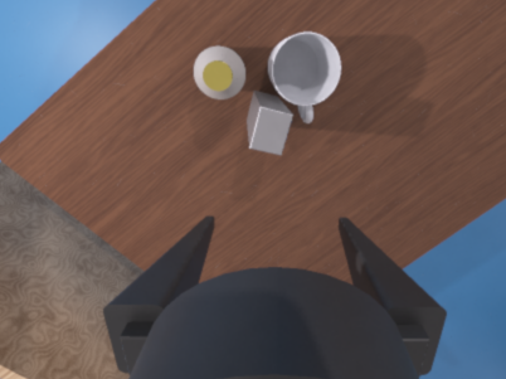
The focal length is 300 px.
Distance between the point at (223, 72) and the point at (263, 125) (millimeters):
67 mm
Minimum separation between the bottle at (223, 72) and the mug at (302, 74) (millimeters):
30 mm
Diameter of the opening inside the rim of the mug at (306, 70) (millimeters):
79 mm
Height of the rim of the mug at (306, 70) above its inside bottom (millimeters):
89 mm
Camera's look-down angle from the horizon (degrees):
64 deg
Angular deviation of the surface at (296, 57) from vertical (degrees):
90 deg
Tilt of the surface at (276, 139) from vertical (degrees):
90 deg
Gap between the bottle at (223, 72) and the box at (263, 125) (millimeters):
22 mm
